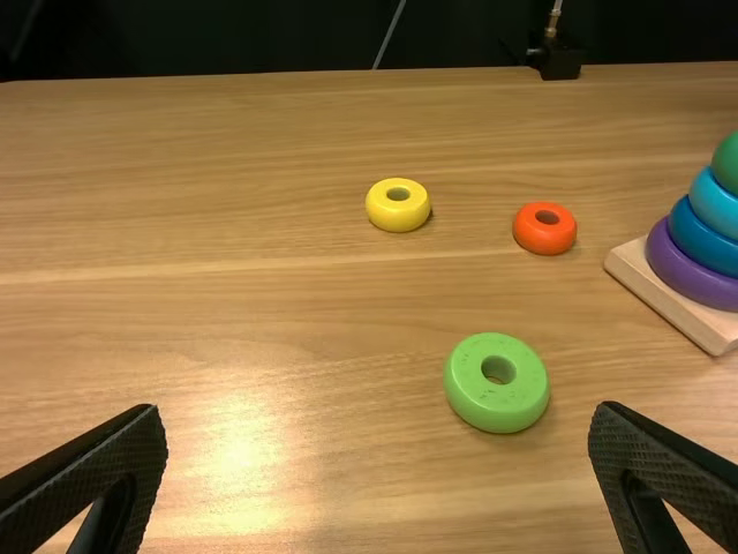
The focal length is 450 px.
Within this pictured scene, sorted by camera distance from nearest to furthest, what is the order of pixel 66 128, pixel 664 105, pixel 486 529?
pixel 486 529, pixel 66 128, pixel 664 105

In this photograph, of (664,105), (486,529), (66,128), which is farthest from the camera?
(664,105)

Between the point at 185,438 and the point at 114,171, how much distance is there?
28.1 cm

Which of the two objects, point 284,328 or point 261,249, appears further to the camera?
point 261,249

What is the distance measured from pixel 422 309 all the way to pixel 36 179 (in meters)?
0.354

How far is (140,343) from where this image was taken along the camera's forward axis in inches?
10.25

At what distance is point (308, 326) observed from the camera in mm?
271

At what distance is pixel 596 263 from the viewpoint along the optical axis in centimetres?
31.0

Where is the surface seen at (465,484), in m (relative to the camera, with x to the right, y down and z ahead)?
(0.042, 0.095, 0.204)

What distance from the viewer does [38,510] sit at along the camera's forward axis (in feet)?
0.188

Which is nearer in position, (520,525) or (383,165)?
(520,525)

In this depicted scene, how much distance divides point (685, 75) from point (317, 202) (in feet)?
1.681

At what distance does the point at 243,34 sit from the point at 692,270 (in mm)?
525

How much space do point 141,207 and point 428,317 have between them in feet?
0.807

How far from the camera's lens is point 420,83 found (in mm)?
534

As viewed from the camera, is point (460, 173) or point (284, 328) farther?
point (460, 173)

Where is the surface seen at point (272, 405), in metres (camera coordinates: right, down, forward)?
(-0.052, 0.067, 0.232)

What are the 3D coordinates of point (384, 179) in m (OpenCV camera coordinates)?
(0.010, -0.081, 0.384)

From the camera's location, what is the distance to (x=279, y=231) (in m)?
0.335

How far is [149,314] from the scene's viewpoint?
0.276 m

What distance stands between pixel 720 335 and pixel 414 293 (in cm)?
16.9

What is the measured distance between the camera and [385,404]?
23.3 cm

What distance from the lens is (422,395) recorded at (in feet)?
0.776
